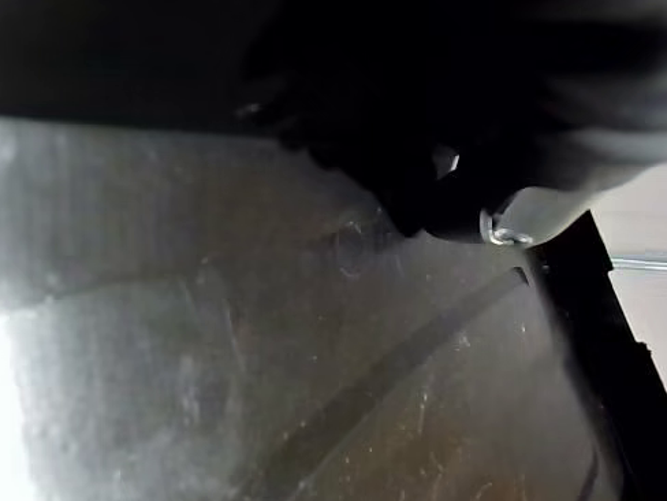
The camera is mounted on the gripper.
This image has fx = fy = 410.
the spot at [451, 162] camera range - 100 mm.
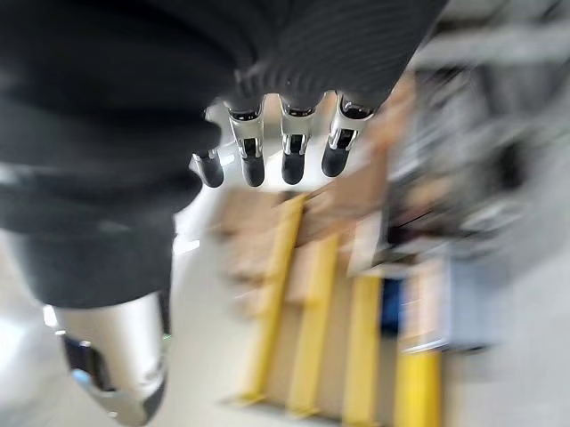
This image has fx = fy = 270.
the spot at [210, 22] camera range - 43 mm.
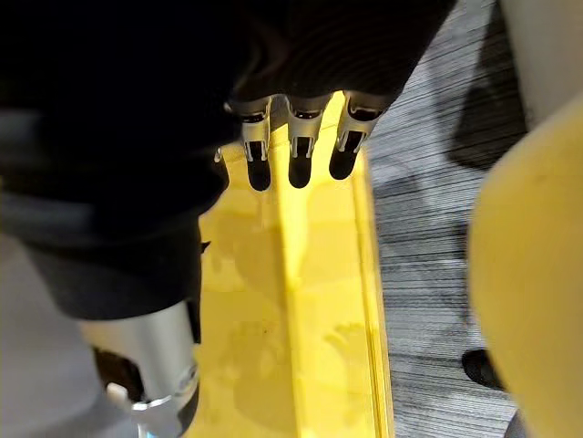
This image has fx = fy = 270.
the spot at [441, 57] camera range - 507 mm.
